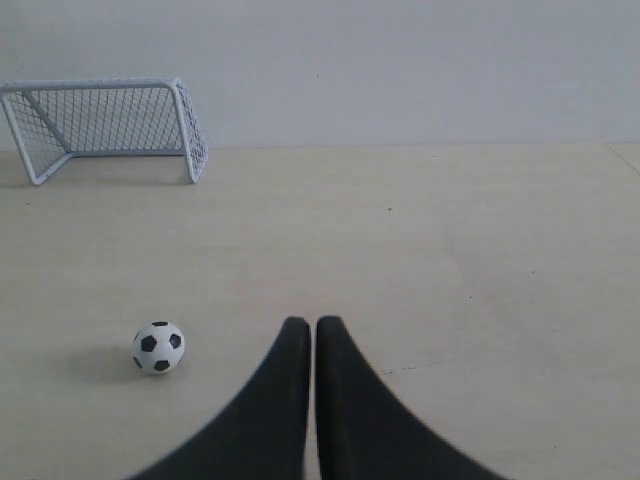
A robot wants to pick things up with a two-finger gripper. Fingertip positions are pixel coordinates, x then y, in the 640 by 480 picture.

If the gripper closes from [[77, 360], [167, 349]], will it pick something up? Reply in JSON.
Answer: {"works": false, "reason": "finger_hits_object"}

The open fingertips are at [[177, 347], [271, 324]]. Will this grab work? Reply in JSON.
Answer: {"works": false, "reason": "finger_hits_object"}

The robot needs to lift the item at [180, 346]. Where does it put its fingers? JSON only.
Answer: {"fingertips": [[121, 375], [201, 346]]}

